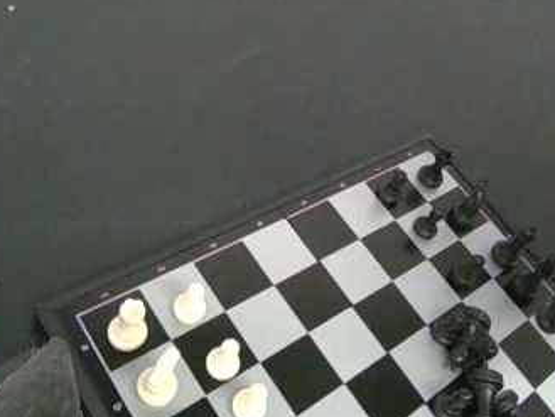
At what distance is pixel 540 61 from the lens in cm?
58.9

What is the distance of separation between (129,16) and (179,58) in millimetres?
51

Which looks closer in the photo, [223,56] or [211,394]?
[211,394]

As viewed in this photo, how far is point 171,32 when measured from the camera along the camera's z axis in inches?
18.64

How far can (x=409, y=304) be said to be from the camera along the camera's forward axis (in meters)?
0.38

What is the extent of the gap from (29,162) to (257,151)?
136 mm

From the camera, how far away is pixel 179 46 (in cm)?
46.8

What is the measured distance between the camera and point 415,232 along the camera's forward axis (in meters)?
0.41

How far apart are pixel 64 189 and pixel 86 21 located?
14.3 cm

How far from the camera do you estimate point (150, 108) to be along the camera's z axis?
1.405 feet

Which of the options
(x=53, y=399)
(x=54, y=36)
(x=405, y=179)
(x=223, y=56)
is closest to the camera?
(x=53, y=399)

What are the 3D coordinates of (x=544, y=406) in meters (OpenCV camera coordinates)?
(0.148, 0.109, 0.364)

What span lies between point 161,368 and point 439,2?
17.71 inches

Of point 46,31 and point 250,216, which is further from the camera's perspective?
point 46,31

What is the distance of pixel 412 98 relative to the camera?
506 mm

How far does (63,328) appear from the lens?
321mm

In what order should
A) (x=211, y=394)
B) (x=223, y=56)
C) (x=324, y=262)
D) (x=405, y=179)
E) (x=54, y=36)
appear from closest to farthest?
1. (x=211, y=394)
2. (x=324, y=262)
3. (x=405, y=179)
4. (x=54, y=36)
5. (x=223, y=56)

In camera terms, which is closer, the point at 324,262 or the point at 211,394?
the point at 211,394

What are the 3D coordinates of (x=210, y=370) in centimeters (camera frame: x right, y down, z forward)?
(-3.1, 7.6, 32.3)

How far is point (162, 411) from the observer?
12.14 inches

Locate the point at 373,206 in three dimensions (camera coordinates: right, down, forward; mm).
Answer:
(61, -2, 412)

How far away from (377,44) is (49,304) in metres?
0.33
